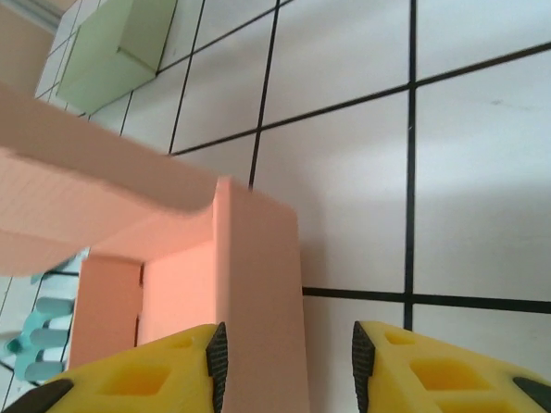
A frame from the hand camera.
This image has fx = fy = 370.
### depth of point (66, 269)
36 cm.

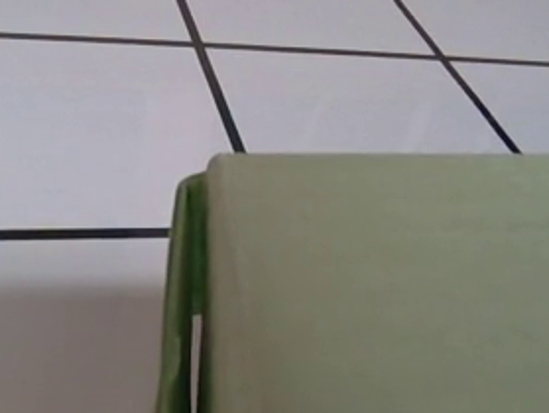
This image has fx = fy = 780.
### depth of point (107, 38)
28 cm.

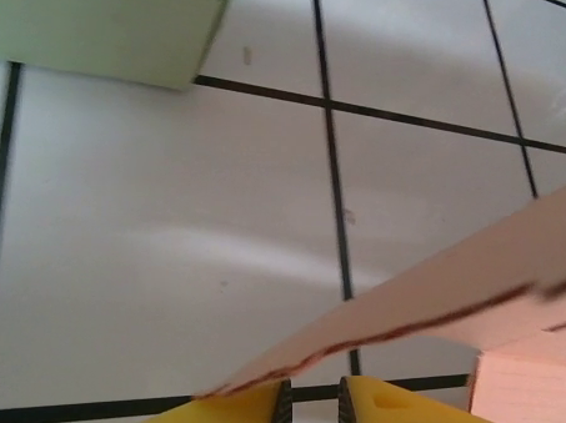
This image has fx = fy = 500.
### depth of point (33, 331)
12 cm.

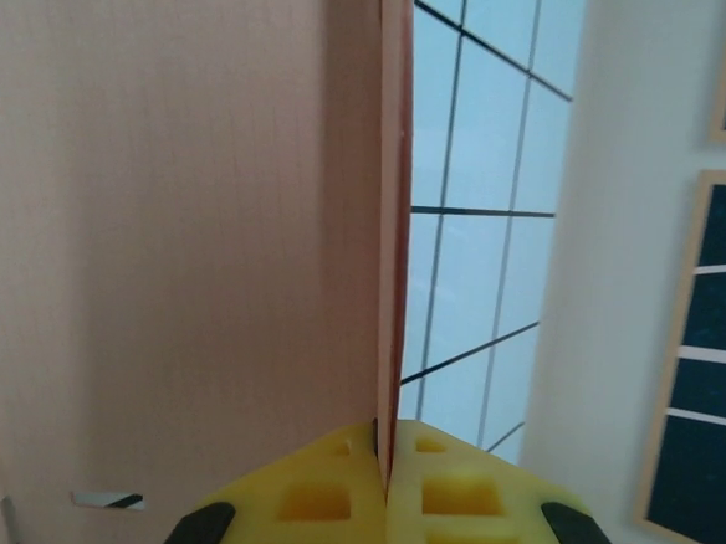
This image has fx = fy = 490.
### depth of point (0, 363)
14 cm.

